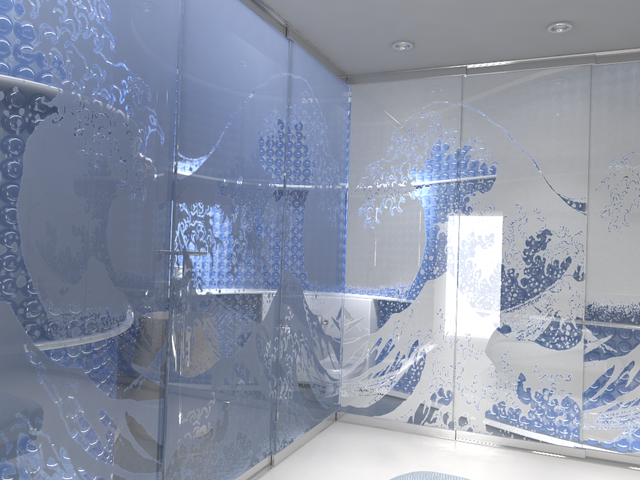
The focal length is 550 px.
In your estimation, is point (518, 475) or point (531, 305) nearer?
point (518, 475)

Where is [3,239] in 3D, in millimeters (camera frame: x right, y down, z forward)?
(-1007, -3, 1764)

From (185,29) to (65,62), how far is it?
2.41 feet

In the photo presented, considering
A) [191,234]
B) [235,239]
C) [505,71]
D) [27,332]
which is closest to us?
[27,332]

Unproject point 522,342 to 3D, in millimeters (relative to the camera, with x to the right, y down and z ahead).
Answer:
(1426, 718, 3897)

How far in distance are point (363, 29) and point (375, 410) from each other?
2.75 meters

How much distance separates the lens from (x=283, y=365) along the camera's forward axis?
3.52 meters

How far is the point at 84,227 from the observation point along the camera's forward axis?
81.4 inches

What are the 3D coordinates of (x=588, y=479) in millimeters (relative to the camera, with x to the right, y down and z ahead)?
(1646, 1469, 3398)

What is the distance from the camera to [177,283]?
255 centimetres

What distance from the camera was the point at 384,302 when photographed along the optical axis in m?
4.27

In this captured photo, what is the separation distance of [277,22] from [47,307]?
223cm

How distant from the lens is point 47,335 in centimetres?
193

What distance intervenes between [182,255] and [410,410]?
7.86 ft

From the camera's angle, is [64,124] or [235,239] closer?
[64,124]

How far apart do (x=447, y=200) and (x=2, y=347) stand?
3112 mm

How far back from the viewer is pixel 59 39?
1.94 m

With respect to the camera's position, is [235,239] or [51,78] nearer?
[51,78]

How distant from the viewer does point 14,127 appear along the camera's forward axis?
1788mm

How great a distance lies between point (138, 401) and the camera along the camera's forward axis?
2359mm

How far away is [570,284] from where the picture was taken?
3.79m

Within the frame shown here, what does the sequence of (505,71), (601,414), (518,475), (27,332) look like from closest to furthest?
(27,332) → (518,475) → (601,414) → (505,71)

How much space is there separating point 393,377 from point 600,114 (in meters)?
2.38
